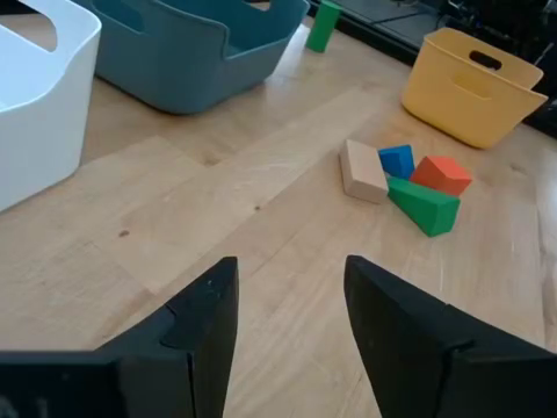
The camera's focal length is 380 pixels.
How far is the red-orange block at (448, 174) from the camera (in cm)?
28.3
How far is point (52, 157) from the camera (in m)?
0.19
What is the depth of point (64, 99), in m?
0.17
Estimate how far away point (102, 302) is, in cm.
15.9
